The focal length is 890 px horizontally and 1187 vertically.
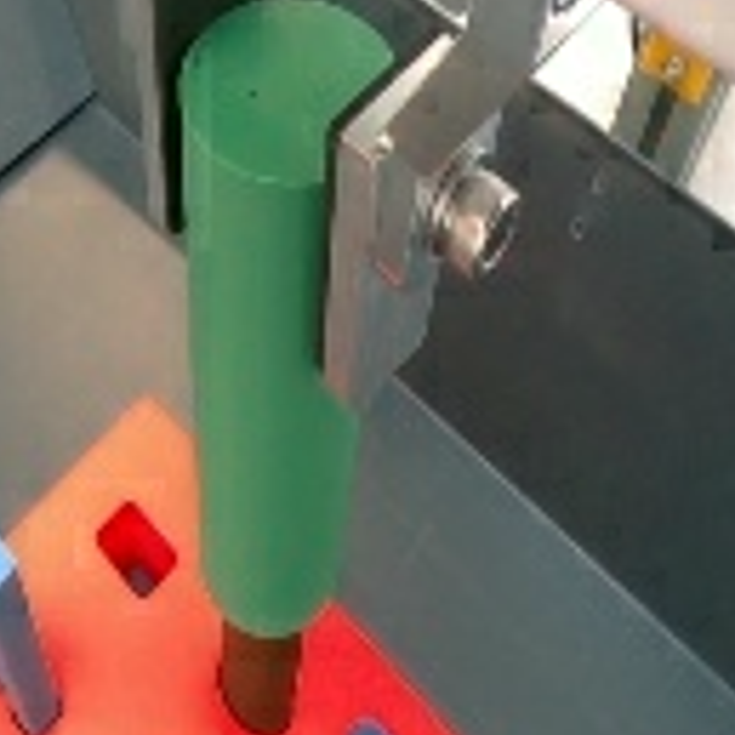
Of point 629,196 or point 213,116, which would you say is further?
point 629,196

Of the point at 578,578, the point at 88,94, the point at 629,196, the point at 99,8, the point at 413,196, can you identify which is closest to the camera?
the point at 413,196

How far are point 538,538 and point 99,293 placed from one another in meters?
0.274

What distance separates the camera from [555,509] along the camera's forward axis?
492 mm

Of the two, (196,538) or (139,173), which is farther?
(139,173)

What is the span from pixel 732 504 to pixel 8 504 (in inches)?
13.99

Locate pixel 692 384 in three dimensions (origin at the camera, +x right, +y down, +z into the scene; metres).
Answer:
(0.140, 0.006, 0.412)

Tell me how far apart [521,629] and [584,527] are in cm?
5.5

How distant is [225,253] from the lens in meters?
0.135

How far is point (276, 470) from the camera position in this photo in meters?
0.163

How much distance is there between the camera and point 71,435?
47.7cm

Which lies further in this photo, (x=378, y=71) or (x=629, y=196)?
(x=629, y=196)

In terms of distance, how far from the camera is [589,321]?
431 millimetres

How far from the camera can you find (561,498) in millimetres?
486

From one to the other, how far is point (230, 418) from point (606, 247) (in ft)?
0.938

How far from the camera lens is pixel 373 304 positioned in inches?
5.14

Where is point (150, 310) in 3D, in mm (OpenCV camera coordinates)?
(-130, -26, 524)

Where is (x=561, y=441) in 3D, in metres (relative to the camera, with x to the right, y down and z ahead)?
(0.097, 0.029, 0.470)

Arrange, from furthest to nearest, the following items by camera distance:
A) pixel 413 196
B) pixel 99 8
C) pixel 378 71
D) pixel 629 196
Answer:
pixel 99 8 > pixel 629 196 > pixel 378 71 > pixel 413 196

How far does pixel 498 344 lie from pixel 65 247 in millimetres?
266

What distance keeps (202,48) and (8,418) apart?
1.263 feet

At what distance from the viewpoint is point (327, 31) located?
0.141 meters

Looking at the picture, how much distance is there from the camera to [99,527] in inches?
15.75
